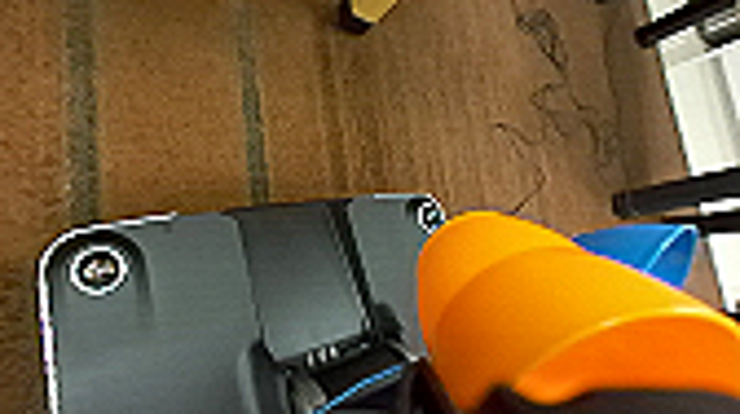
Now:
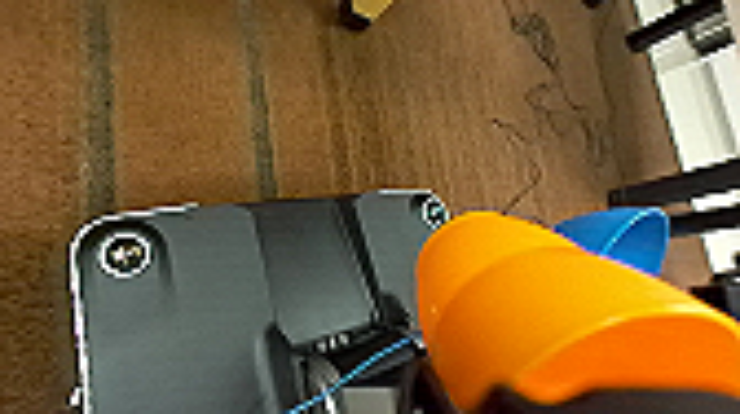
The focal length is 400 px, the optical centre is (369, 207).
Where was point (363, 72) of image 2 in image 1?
[362, 78]
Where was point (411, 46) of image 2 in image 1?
[410, 49]
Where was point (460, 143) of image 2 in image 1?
[462, 148]
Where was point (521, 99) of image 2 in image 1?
[526, 100]
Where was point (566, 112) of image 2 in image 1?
[571, 113]
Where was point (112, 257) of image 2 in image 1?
[84, 273]
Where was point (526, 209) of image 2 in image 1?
[529, 212]
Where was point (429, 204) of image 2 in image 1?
[425, 209]
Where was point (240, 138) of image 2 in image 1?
[232, 151]
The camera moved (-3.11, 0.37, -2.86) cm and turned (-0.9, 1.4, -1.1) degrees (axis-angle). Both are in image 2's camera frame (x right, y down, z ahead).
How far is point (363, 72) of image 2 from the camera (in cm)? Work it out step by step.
Same point in image 1: (362, 78)
Lens distortion: small
Corrected for the turn = (362, 78) rotated by (0.9, -1.4, 1.1) degrees = (355, 71)
Parallax in x = 355 − 363 = -8 px, too small to triangulate
Estimated depth ≈ 118.9 cm
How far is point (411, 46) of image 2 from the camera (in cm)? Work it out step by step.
Same point in image 1: (410, 49)
Lens distortion: small
Corrected for the turn = (410, 49) rotated by (0.9, -1.4, 1.1) degrees = (403, 43)
Parallax in x = 403 − 411 = -8 px, too small to triangulate
Estimated depth ≈ 135.7 cm
